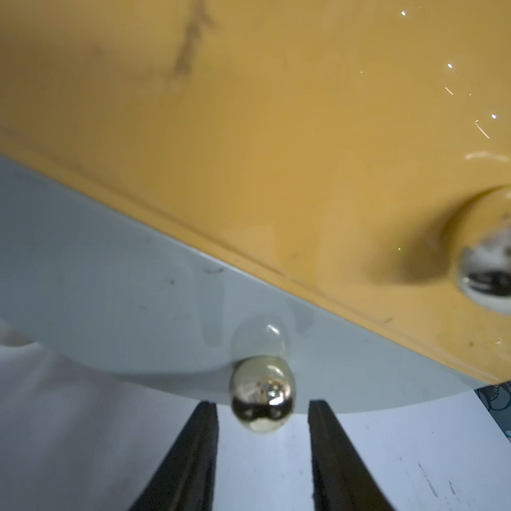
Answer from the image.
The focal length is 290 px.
Operator: gap between jaw tips and the round metal knob at column 263, row 386? Answer in inches. Just the number.
Robot: 0.6
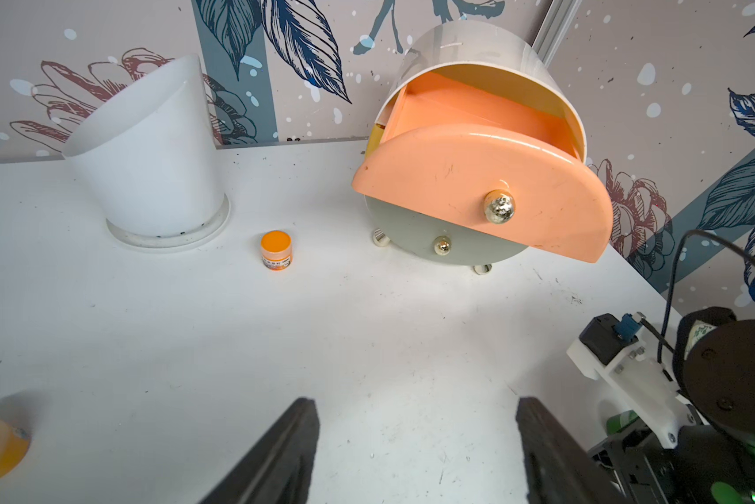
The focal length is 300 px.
Operator: gap between jaw tips and the orange can at column 275, row 245? Answer in inches. Just the number.
Robot: 11.9
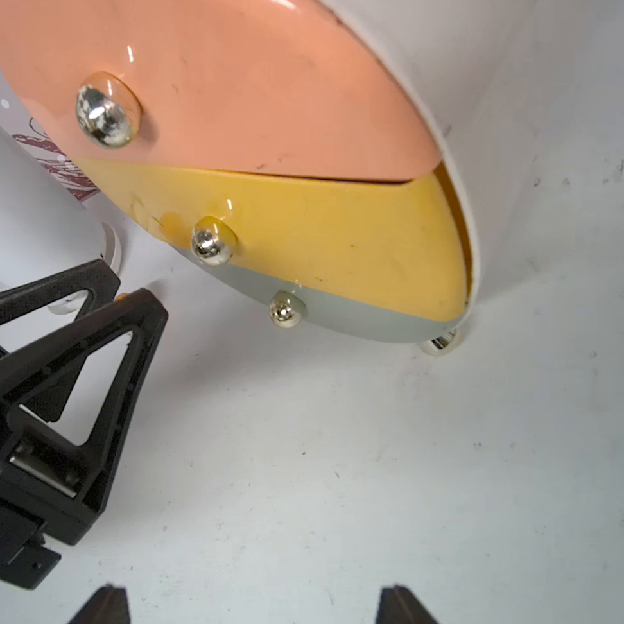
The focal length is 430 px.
Operator: gap between jaw tips and the yellow drawer at column 346, row 238? Answer in inches. Just the number.
Robot: 4.7
